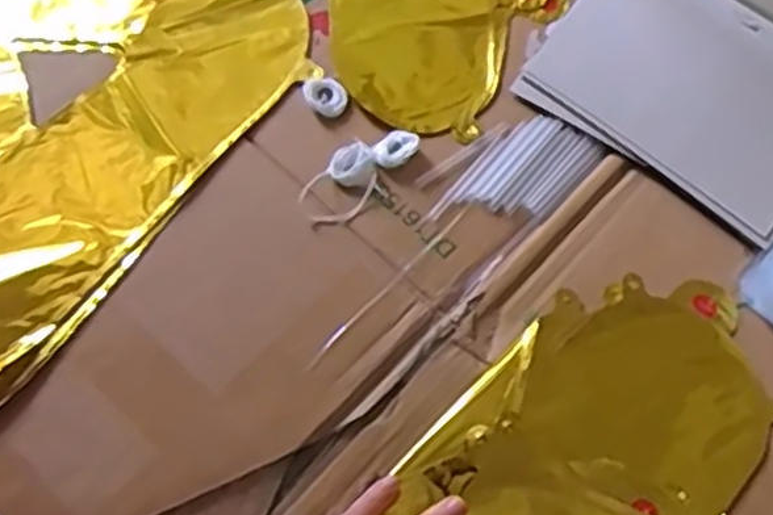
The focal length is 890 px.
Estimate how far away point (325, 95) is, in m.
0.58
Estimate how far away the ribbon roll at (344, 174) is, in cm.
55.5
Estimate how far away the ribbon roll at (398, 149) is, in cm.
57.0
